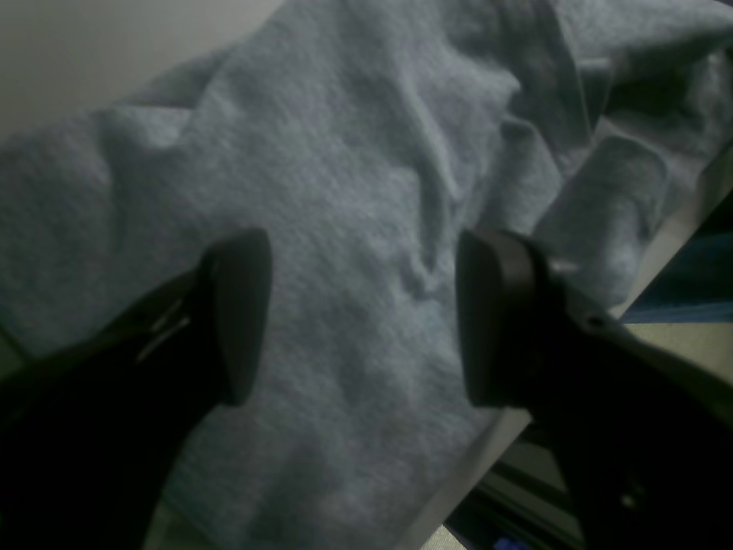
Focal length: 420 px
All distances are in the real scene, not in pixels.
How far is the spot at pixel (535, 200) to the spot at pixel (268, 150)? Approximately 11.9 cm
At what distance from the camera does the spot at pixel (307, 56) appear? Approximately 13.9 cm
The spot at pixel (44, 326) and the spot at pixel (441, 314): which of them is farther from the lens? The spot at pixel (441, 314)
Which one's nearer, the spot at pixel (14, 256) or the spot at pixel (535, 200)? The spot at pixel (14, 256)
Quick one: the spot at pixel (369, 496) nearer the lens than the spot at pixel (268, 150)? No
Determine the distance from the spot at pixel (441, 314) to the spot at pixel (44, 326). Approximately 13.9 cm
